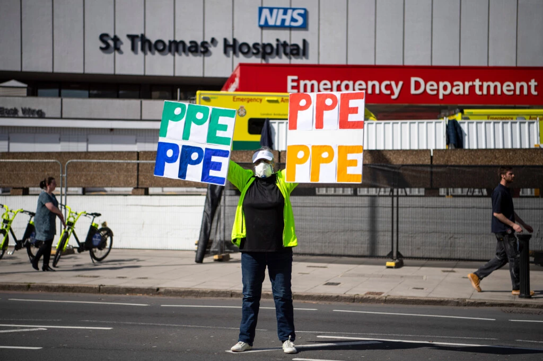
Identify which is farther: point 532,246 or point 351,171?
point 532,246

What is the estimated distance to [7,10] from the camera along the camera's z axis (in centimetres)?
3231

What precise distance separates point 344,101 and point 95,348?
12.2ft

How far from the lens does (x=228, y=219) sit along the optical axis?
45.6ft

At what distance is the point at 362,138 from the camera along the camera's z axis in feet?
21.0

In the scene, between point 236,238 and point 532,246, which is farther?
point 532,246

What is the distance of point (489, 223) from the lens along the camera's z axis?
12594mm

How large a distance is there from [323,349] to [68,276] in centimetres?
697

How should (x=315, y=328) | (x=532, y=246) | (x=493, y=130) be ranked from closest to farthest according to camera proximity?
(x=315, y=328) < (x=532, y=246) < (x=493, y=130)

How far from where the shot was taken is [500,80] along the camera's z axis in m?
15.8

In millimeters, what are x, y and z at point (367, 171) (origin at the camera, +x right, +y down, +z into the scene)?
(2091, -203, 13008)

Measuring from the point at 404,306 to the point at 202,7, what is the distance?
2730 centimetres

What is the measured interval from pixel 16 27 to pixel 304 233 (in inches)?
1013

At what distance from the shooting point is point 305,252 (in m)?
13.4

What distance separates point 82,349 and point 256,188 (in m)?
2.44

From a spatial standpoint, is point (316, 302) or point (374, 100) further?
point (374, 100)

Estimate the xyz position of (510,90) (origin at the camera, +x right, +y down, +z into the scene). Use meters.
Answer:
(6.33, -2.40, 15.77)

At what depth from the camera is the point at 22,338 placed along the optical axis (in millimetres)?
6566

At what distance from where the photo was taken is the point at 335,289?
10.1 metres

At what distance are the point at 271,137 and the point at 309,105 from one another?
805 cm

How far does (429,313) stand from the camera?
858 centimetres

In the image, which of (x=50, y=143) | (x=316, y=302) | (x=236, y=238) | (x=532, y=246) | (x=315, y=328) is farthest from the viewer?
(x=50, y=143)

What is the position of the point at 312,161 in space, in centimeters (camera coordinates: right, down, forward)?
(45, -21, 659)
